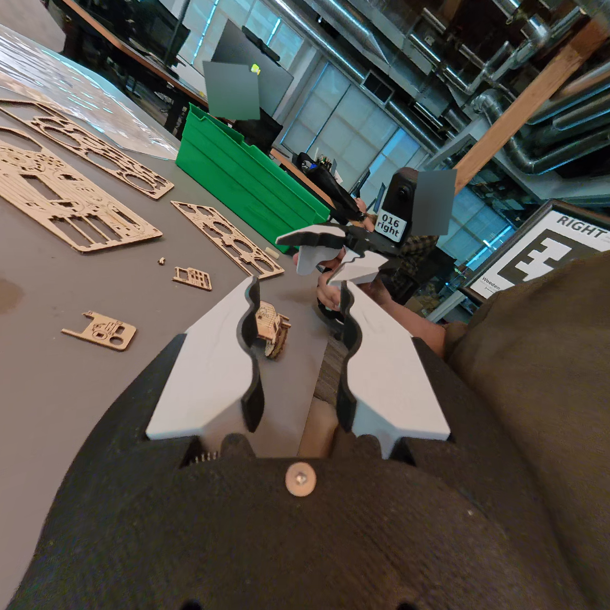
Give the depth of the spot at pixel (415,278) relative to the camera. 198.6 centimeters
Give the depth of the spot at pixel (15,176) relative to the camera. 20.5 centimeters
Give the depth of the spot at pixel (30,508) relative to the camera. 9.6 centimeters
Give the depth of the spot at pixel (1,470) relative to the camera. 9.8 centimeters
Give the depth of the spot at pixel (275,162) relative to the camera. 370.0 centimeters
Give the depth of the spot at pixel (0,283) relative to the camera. 14.5 centimeters
